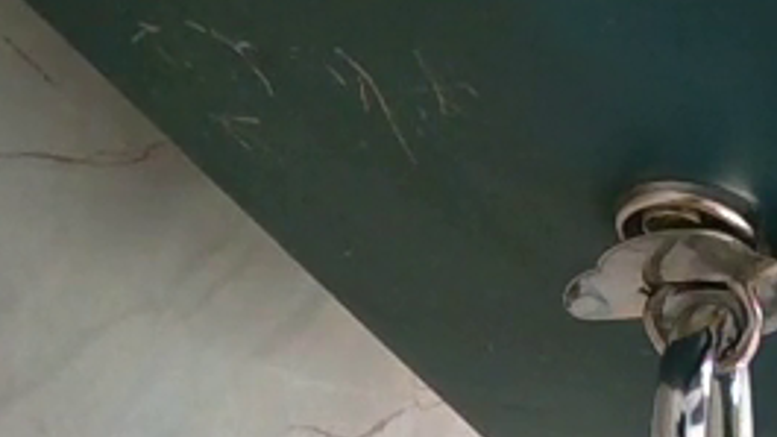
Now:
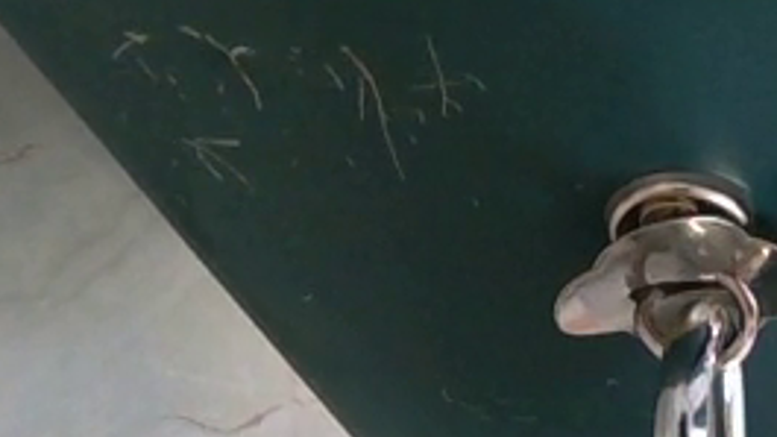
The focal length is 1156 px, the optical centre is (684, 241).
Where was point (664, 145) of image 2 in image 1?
moved
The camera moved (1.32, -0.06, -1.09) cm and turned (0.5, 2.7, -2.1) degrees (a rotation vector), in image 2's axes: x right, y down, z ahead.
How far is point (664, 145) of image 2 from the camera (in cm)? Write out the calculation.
Same point in image 1: it moved, so can't triangulate
Depth ≈ 8.0 cm
